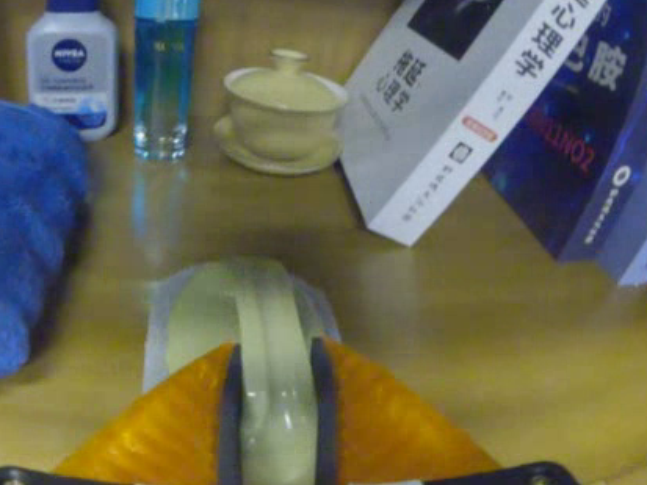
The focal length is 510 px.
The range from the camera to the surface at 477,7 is 26 centimeters.
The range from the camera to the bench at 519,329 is 25 centimeters.
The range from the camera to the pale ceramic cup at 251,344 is 14 centimeters.
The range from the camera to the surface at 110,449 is 8 centimeters.
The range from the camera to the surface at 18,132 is 21 centimeters.
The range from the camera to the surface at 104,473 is 8 centimeters.
